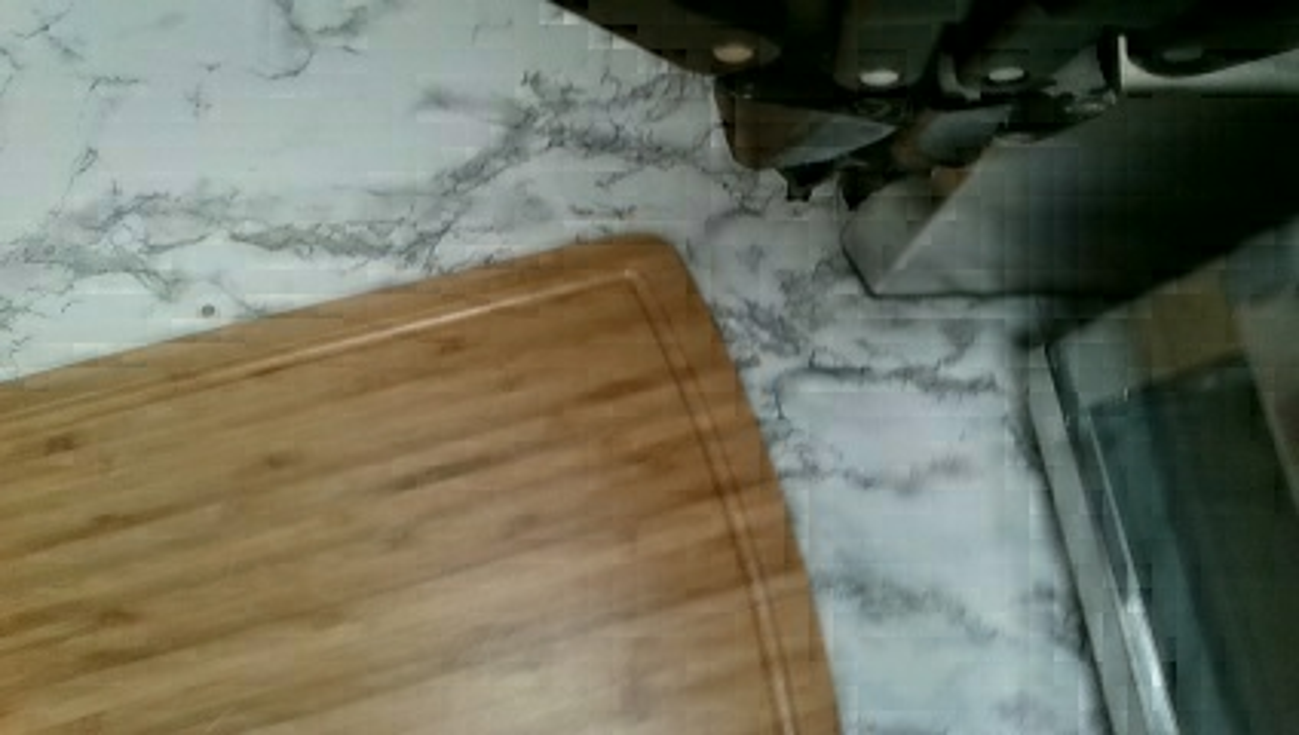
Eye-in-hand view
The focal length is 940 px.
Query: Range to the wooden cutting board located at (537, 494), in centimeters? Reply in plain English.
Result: Looks like 38.7 cm.
